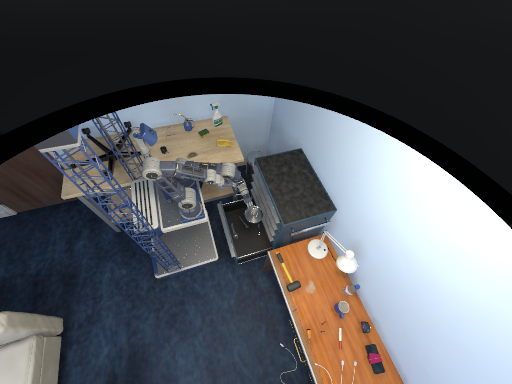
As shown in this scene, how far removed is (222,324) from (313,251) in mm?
1127

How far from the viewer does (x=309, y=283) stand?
70.33 inches

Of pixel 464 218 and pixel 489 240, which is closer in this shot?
pixel 489 240

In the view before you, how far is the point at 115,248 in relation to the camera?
8.119 feet

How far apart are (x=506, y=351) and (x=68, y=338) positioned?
294.9 cm

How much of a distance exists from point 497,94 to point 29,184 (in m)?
3.307

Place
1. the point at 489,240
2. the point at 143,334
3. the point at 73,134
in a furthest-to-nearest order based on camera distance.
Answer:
1. the point at 143,334
2. the point at 489,240
3. the point at 73,134

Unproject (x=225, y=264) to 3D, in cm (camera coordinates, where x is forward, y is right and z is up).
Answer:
(246.1, -32.8, -78.0)

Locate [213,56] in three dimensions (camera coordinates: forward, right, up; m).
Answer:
(0.019, -0.004, 0.011)

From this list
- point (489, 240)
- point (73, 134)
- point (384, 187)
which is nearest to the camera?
point (73, 134)

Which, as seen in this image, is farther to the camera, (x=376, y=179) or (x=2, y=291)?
(x=2, y=291)

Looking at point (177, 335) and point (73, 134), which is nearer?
point (73, 134)

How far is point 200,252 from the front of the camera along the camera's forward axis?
233.1cm

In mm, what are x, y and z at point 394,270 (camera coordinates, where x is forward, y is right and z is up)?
(1360, 824, -467)

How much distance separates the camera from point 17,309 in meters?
2.117

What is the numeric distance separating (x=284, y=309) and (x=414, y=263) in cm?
142.9

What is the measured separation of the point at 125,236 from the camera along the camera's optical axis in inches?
100.51

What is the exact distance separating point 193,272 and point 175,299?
0.962ft

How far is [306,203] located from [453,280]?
97.7cm

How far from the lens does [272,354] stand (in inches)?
81.20

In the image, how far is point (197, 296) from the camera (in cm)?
227.6

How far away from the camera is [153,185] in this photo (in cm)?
173.5

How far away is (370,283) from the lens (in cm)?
161.4
